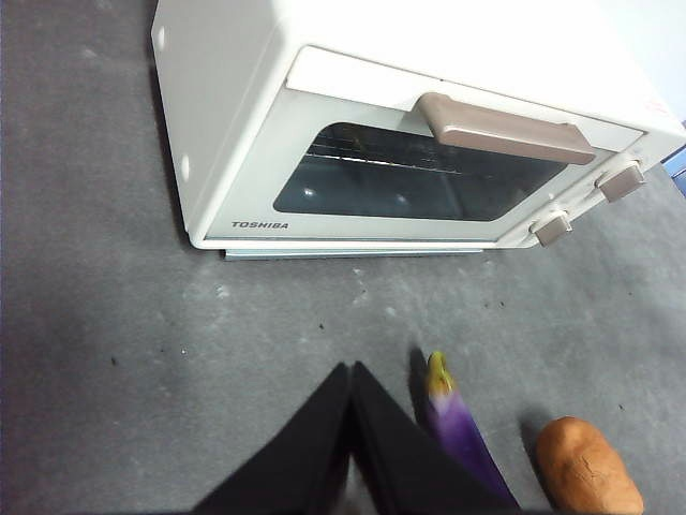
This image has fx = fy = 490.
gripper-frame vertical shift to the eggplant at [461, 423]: 17.9 centimeters down
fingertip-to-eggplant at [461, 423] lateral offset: 8.3 centimeters right
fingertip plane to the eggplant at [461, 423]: 20.2 centimeters
